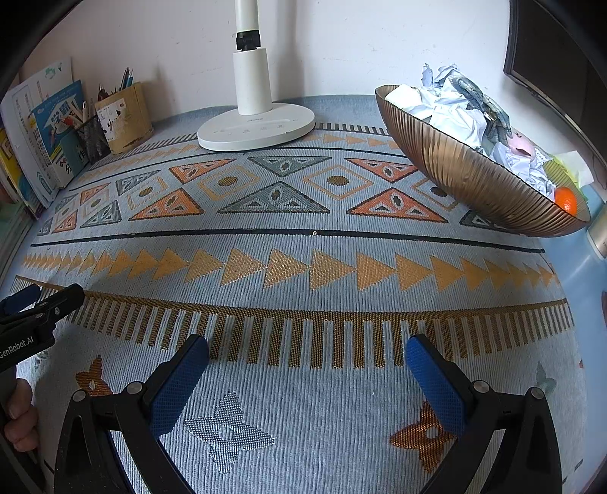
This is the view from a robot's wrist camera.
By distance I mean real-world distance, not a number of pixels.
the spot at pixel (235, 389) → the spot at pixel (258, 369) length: 1.6 cm
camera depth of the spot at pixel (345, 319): 12.1 cm
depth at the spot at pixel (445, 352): 10.7 cm
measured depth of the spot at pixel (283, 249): 15.0 cm
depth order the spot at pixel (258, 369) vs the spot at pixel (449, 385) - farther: the spot at pixel (258, 369)
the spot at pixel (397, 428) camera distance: 8.7 cm
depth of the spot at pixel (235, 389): 10.0 cm
